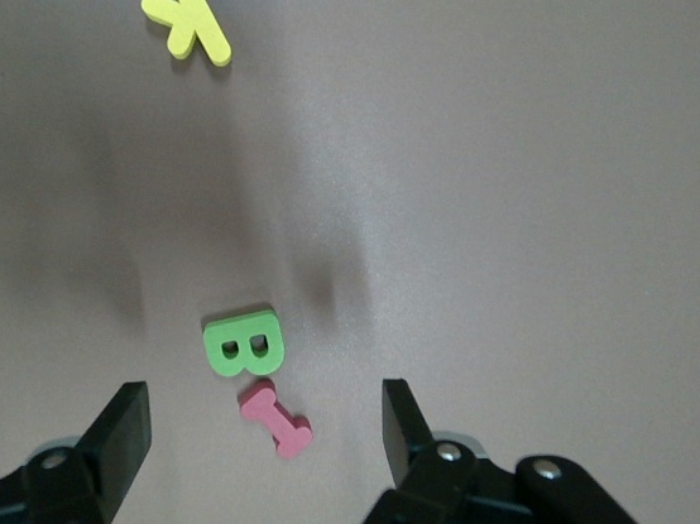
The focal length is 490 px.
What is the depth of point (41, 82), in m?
0.18
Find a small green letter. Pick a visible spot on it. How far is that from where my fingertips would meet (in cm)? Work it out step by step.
Where the fingertips would meet: pixel (266, 400), depth ≈ 16.4 cm
Small green letter: pixel (243, 341), depth ≈ 19.6 cm
Ahead = object depth - fingertip depth = 19.6 - 16.4 = 3.2 cm
Right of the fingertips ≈ -1.1 cm
Down from the fingertips ≈ -1.2 cm
Straight-line distance = sqrt(ahead^2 + right^2 + down^2) = sqrt(3.2^2 + (-1.1)^2 + (-1.2)^2) = 3.6 cm
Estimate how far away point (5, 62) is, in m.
0.18
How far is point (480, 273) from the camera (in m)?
0.21
